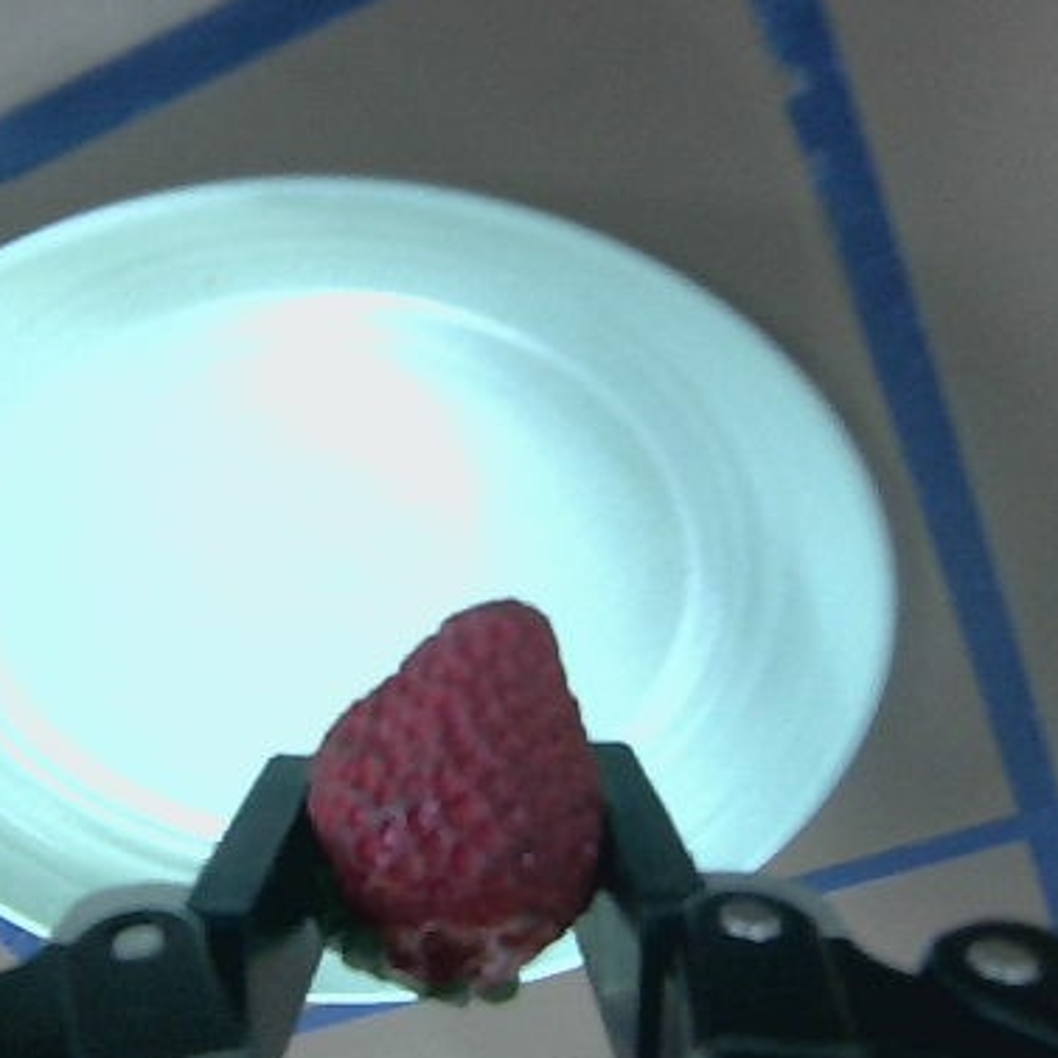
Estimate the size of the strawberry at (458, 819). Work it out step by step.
Actual size ≈ 3.7 cm
Edge pixels: (427, 642), (490, 998)
Apparent size = sqrt((490 - 427)^2 + (998 - 642)^2) = 362 px
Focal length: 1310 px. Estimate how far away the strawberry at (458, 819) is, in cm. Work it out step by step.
Depth = focal length * actual size / apparent size = 1310 * 3.7 / 362 = 13.4 cm
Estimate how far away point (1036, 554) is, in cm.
25.0
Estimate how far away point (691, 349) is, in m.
0.20
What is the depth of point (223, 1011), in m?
0.09
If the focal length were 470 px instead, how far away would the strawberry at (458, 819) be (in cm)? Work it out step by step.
Depth = focal length * actual size / apparent size = 470 * 3.7 / 362 = 4.8 cm
